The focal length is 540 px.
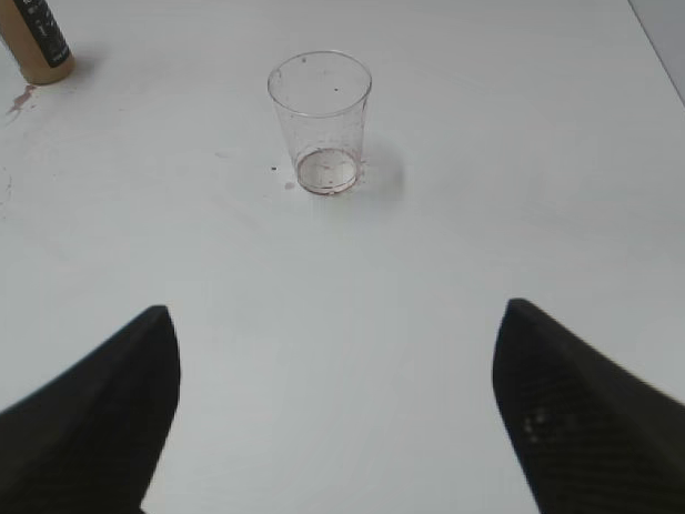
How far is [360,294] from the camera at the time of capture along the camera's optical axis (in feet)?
1.26

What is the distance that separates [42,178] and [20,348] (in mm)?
154

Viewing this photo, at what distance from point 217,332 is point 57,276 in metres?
0.13

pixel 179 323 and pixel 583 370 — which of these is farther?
pixel 179 323

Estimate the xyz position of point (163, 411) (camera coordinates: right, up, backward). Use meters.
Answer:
(-0.036, -0.031, -0.112)

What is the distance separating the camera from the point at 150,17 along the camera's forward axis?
1.886 ft

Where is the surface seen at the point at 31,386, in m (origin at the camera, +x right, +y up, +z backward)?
(-0.199, -0.083, -0.358)

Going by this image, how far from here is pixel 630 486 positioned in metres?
0.07

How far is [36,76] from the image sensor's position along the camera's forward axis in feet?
1.67

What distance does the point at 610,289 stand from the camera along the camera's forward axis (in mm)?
377

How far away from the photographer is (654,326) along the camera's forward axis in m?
0.36

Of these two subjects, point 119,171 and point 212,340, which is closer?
point 212,340

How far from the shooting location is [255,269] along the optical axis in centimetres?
39.8

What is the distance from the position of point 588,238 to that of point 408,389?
0.18 m

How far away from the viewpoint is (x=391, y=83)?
0.50 metres

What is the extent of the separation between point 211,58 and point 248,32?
0.168 feet

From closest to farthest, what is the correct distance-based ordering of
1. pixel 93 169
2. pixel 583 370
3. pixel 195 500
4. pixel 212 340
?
pixel 583 370 → pixel 195 500 → pixel 212 340 → pixel 93 169

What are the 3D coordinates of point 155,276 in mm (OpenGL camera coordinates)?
(-135, -14, -398)

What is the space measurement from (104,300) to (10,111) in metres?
0.24

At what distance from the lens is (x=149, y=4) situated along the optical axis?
0.59m

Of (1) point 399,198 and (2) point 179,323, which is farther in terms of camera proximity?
(1) point 399,198

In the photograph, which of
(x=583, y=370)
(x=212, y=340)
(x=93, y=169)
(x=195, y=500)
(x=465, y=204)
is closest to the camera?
(x=583, y=370)

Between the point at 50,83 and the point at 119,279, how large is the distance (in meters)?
0.25
